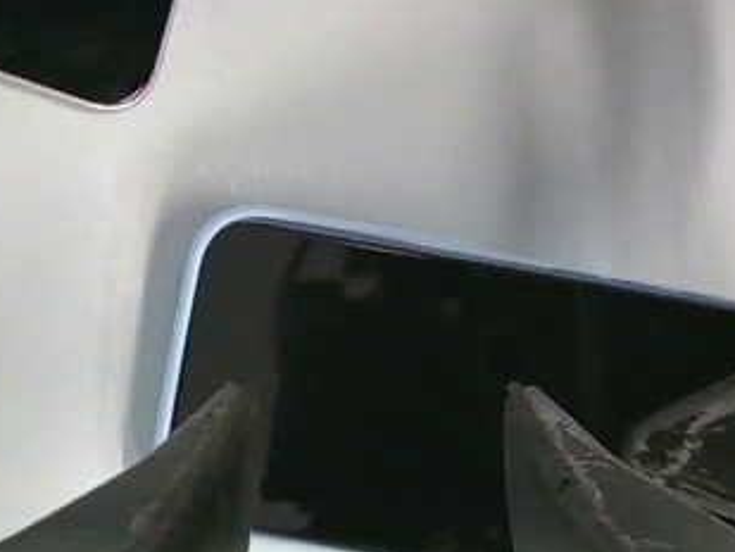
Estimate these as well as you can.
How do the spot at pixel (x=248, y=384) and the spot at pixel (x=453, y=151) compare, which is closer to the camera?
spot at pixel (x=248, y=384)

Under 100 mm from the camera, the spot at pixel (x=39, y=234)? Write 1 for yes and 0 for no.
0

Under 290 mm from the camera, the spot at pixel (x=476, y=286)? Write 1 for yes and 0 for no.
1

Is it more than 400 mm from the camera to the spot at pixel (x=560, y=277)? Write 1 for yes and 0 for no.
0

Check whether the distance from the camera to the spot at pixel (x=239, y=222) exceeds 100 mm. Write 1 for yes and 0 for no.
1

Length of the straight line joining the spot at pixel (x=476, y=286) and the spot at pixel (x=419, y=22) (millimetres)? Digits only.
80

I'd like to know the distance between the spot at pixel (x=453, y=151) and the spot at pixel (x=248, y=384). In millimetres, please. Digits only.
90

